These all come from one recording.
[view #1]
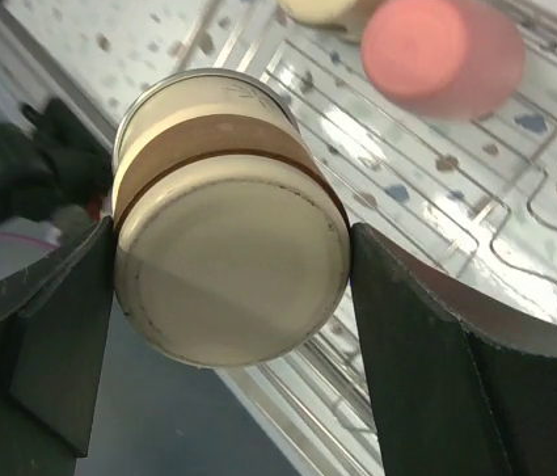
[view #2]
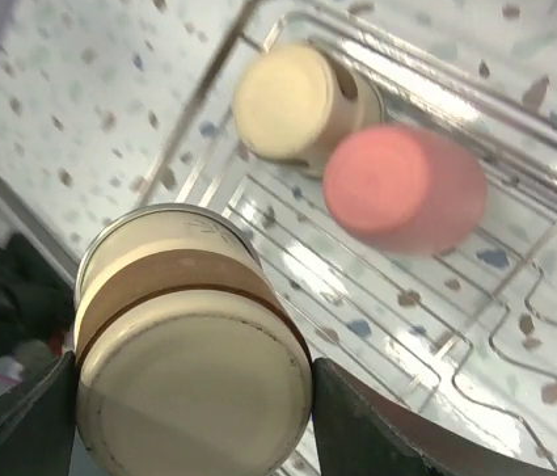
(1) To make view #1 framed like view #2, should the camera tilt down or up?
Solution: Up
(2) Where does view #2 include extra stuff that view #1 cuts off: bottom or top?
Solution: Top
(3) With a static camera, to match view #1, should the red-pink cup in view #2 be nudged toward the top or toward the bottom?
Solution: Toward the top
